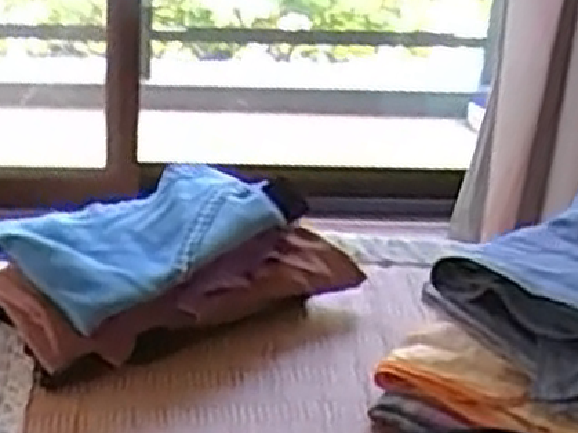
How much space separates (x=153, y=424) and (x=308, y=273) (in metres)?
0.225

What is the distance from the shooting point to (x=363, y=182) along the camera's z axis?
267.8cm

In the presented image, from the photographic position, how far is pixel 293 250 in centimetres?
103.1

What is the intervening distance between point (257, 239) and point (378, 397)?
184 millimetres

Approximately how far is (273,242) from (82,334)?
20.6 cm

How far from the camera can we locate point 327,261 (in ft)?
3.489

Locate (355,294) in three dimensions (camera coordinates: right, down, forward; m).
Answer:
(0.063, 0.076, 1.072)

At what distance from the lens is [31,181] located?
2.352m

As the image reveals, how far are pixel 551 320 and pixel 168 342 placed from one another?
0.314 metres

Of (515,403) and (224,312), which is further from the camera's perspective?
(224,312)

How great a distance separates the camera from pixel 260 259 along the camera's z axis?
991mm

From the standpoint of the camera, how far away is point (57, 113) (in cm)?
283.2

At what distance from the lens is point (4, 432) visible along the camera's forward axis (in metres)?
0.861

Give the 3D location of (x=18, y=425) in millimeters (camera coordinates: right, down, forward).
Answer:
(-223, 173, 877)

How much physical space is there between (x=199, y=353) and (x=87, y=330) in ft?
0.357

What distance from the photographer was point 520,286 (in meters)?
0.918

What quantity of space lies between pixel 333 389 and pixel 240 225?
176mm

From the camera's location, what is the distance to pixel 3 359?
96.1 centimetres

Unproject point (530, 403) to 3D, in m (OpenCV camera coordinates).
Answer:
(0.182, 0.142, 0.856)
